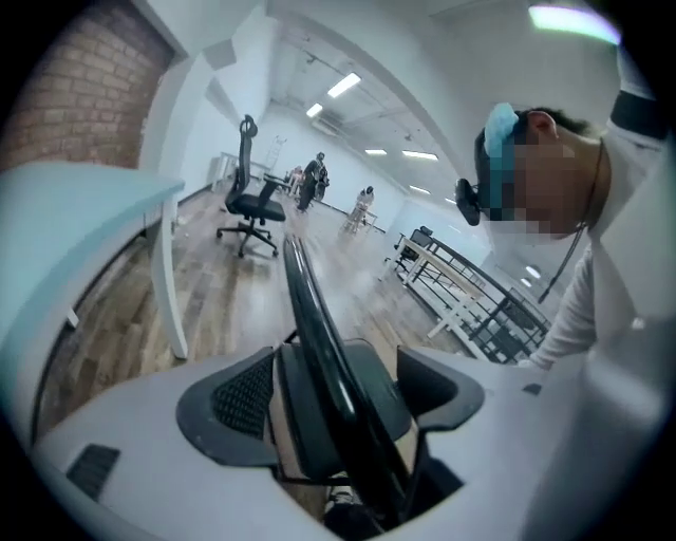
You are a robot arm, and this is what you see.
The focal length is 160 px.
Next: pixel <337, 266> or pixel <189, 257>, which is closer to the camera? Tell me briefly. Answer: That would be pixel <189, 257>.
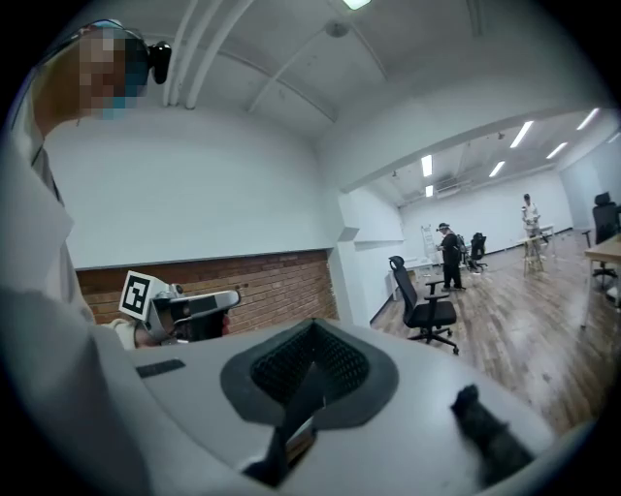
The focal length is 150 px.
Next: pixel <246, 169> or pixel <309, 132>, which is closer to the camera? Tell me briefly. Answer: That would be pixel <246, 169>.
